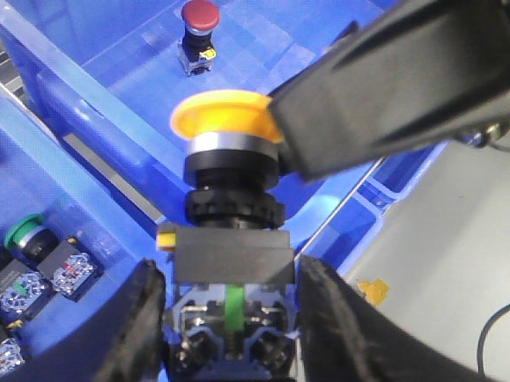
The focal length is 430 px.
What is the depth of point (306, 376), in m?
0.106
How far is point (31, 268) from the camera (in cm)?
36.0
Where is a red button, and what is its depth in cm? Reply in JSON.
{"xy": [205, 17], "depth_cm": 43.9}
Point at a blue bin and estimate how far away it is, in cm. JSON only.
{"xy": [3, 176], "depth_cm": 41.1}
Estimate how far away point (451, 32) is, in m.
0.102
